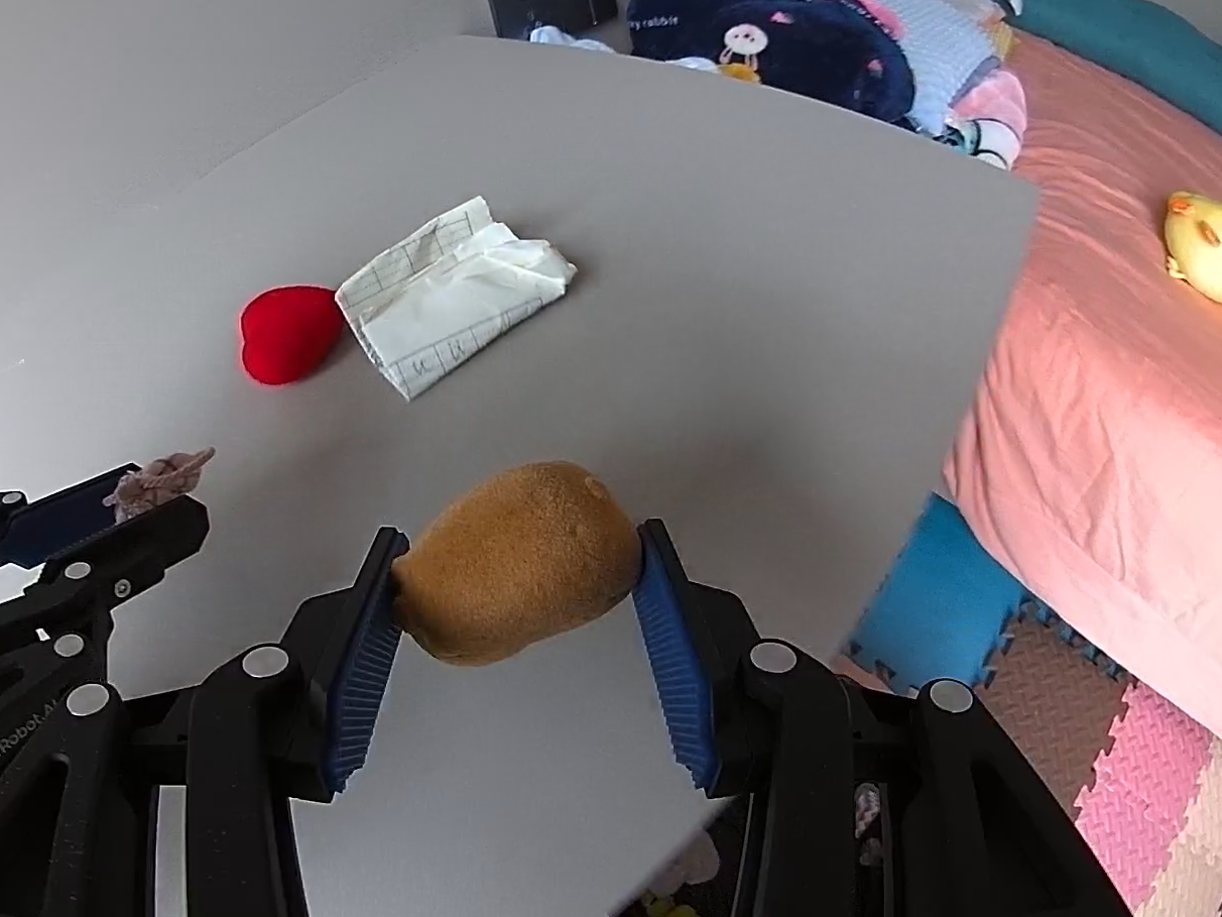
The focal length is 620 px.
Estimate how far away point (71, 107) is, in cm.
31.7
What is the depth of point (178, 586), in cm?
18.6
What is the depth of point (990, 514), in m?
0.661
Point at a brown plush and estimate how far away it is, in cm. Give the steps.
Position in the image: (533, 554)
Edges: (474, 489), (547, 636)
Size in pixels = √((547 - 474)² + (636 - 489)²) = 164 px
True size ≈ 2.9 cm
Distance = focal length · true size / size in pixels = 620 · 2.9 / 164 = 11.0 cm
